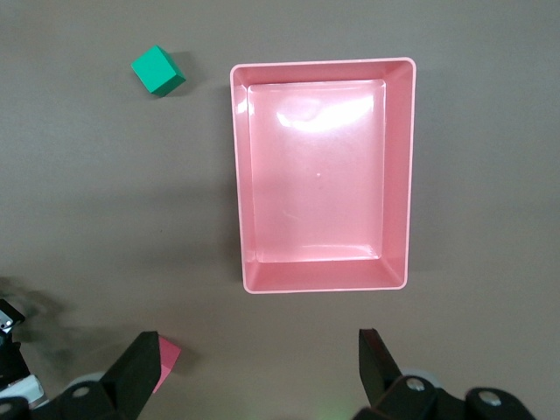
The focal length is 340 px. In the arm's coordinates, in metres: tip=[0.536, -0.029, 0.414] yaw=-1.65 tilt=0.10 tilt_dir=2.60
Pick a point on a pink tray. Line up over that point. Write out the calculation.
Pink tray: pixel (324, 127)
Spot straight below the gripper: (283, 197)
Offset right in the image ≈ 0.067 m
Offset up in the image ≈ 0.114 m
Image right, in the arm's axes = (cos(yaw), sin(yaw)) = (cos(-1.65), sin(-1.65)) = (-0.079, -0.997)
Image up, in the arm's axes = (-sin(yaw), cos(yaw)) = (0.997, -0.079)
Move = offset right · image right + offset up · image up = 0.067 · (-0.079, -0.997) + 0.114 · (0.997, -0.079) = (0.108, -0.076) m
New position = tip + move = (0.536, -0.029) + (0.108, -0.076) = (0.644, -0.105) m
Distance to move = √(0.108² + (-0.076)²) = 0.132 m
Lined up to begin with (within 0.02 m)? 0.132 ≥ 0.02, so no
